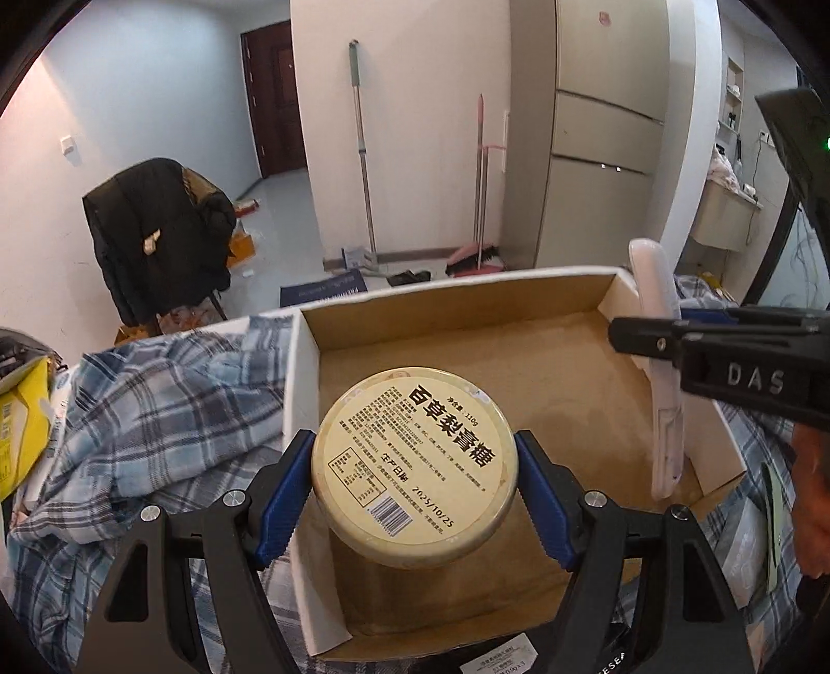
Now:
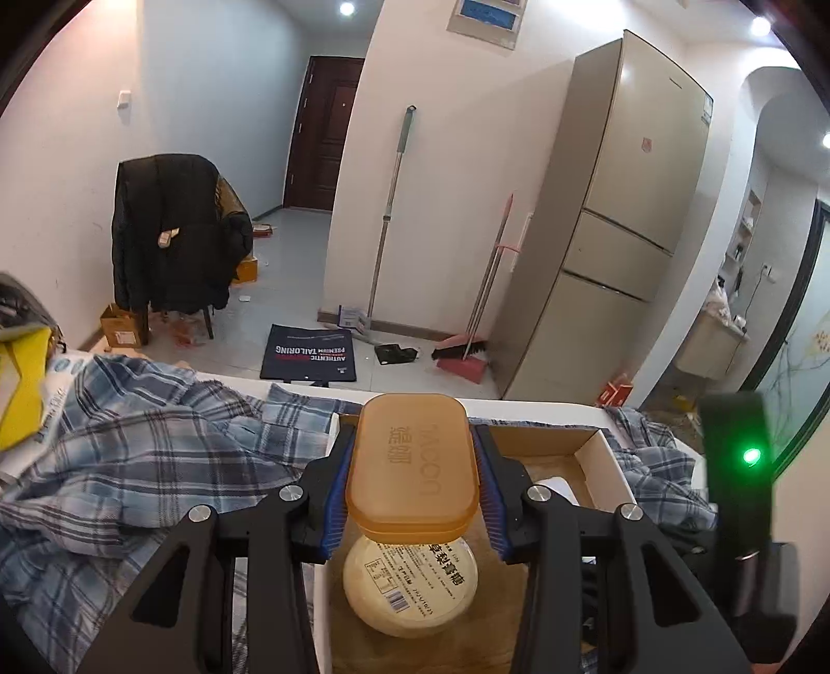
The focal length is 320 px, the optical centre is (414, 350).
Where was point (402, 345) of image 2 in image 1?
[413, 270]
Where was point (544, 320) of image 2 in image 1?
[548, 209]
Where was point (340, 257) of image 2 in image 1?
[327, 203]
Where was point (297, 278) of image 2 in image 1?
[294, 238]
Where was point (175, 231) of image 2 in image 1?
[156, 234]
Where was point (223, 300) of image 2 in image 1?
[225, 281]
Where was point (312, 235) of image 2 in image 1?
[298, 194]
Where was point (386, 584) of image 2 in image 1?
[367, 489]
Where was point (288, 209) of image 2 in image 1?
[268, 179]
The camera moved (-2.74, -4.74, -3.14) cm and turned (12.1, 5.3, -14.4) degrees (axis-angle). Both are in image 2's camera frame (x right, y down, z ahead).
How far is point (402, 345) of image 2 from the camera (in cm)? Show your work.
In image 1: (413, 270)
Lens distortion: small
Without the rotation = (413, 270) rotated by (-12.1, -5.3, 14.4) degrees = (395, 337)
Disparity in y = 337 - 345 = -8 px, too small to triangulate
Estimated depth ~ 167.9 cm
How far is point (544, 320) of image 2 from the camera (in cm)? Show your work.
In image 1: (548, 209)
Lens distortion: too large to triangulate
Estimated depth ~ 118.5 cm
